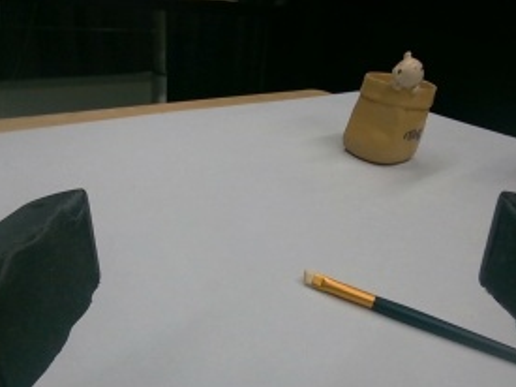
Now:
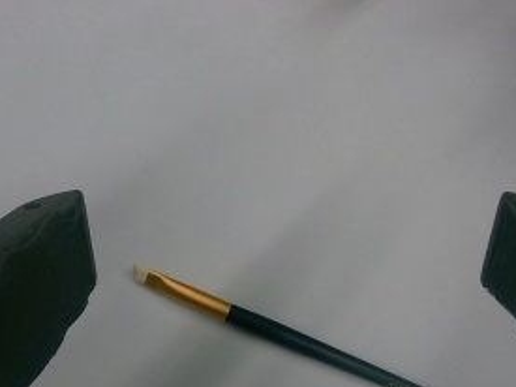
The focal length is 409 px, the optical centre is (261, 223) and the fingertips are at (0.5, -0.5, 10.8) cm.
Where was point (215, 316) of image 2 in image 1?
[363, 305]
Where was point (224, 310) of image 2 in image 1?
[370, 300]
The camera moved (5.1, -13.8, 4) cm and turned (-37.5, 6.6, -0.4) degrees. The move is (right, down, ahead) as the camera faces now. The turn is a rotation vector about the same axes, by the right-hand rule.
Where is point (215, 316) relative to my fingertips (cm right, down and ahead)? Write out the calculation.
Match in image 1: (363, 305)
Lens distortion: small
Corrected for the turn = (363, 305) rotated by (37.5, -6.6, 0.4) degrees = (320, 24)
Parallax in y = 24 - 316 = -292 px
Pixels from centre = 24 - 223 = -199 px
Depth = (focal length * move down - pixels from centre * move ahead) / parallax = (409 * (-13.8) - (-199) * 4) / (-292) = (-5644.2 - (-796)) / (-292) = -4848.2 / (-292) = 16.6 cm
Right of the camera = (x - centre x) * depth / focal length = (215 - 261) * 16.6 / 409 = -1.9 cm
Down from the camera = (y - centre y) * depth / focal length = (316 - 223) * 16.6 / 409 = 3.8 cm
From the fingertips = (right, down, depth) - fingertips = (-1.9, 3.8, 16.6) - (0.5, -0.5, 10.8) = (-2.4, 4.3, 5.8) cm
Between the fingers? no
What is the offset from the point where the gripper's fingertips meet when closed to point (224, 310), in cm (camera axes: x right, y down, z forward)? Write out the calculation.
Match in image 1: (370, 300)
Lens distortion: small
Corrected for the turn = (370, 300) rotated by (37.5, -6.6, 0.4) degrees = (328, 18)
Parallax in y = 18 - 310 = -292 px
Pixels from centre = 18 - 223 = -205 px
Depth = (focal length * move down - pixels from centre * move ahead) / parallax = (409 * (-13.8) - (-205) * 4) / (-292) = (-5644.2 - (-820)) / (-292) = -4824.2 / (-292) = 16.5 cm
Right of the camera = (x - centre x) * depth / focal length = (224 - 261) * 16.5 / 409 = -1.5 cm
Down from the camera = (y - centre y) * depth / focal length = (310 - 223) * 16.5 / 409 = 3.5 cm
From the fingertips = (right, down, depth) - fingertips = (-1.5, 3.5, 16.5) - (0.5, -0.5, 10.8) = (-2.0, 4.0, 5.7) cm
Between the fingers? no
